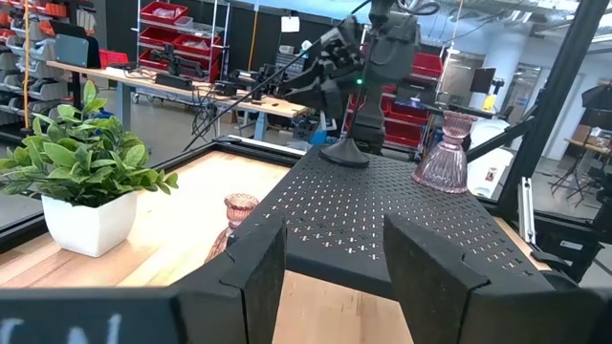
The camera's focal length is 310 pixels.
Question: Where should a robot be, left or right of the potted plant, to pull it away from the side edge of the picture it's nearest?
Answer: Right.

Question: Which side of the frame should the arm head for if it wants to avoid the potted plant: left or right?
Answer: Right.

